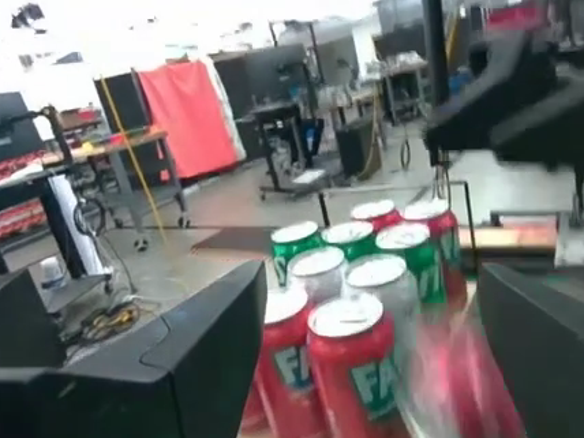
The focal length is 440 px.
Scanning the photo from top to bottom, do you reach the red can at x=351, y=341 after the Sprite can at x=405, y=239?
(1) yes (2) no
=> (1)
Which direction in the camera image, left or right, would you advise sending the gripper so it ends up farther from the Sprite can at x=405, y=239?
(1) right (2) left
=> (2)
